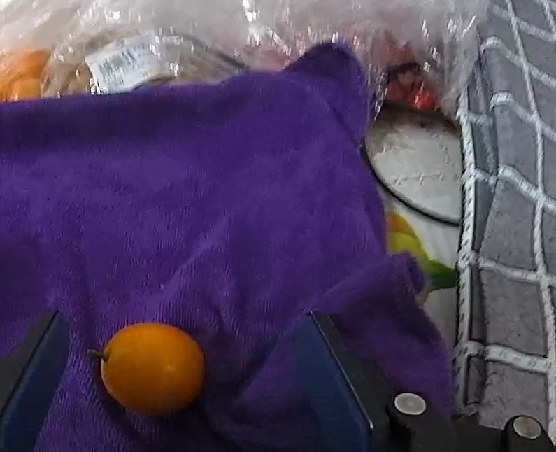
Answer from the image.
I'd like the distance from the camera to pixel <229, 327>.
Around 159 millimetres.
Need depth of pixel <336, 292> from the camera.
The camera is 129 millimetres from pixel <336, 292>.
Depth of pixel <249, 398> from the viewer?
The depth is 135 millimetres.
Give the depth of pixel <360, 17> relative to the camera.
Pixel <360, 17> sits about 221 millimetres away.
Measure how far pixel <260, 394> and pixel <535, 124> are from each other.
About 188 millimetres, straight-line.
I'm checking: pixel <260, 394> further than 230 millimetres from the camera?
Nope
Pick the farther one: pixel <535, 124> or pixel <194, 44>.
My answer is pixel <194, 44>.
